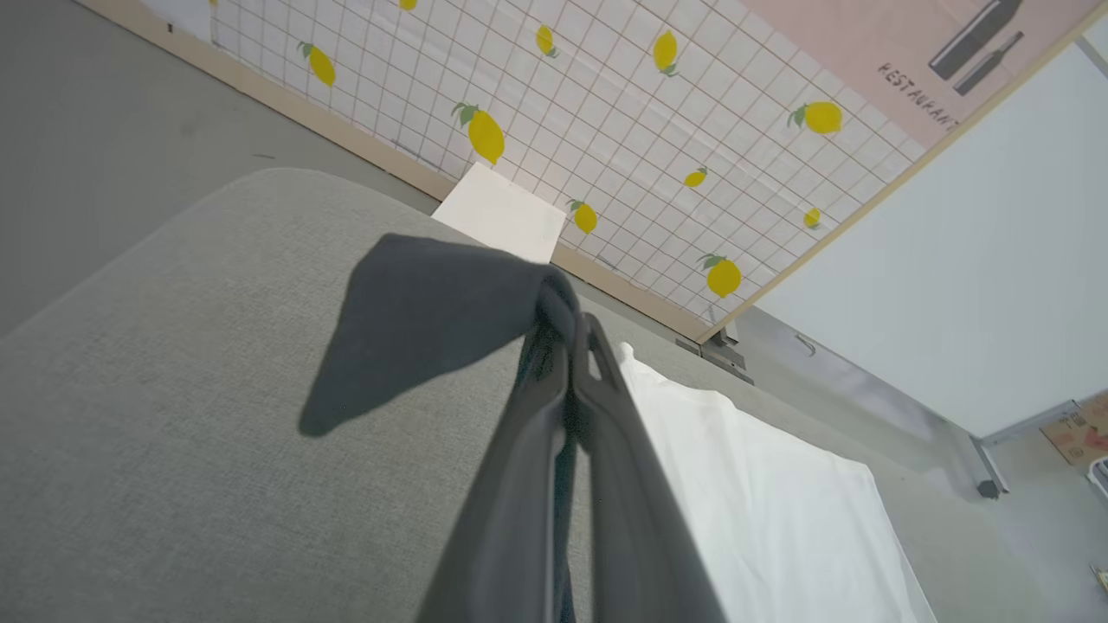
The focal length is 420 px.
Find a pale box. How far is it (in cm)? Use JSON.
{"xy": [501, 212], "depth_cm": 81.6}
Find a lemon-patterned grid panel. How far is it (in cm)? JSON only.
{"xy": [606, 112], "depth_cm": 75.6}
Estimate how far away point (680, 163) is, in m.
0.791
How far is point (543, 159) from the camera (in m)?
0.841
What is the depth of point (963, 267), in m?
1.000
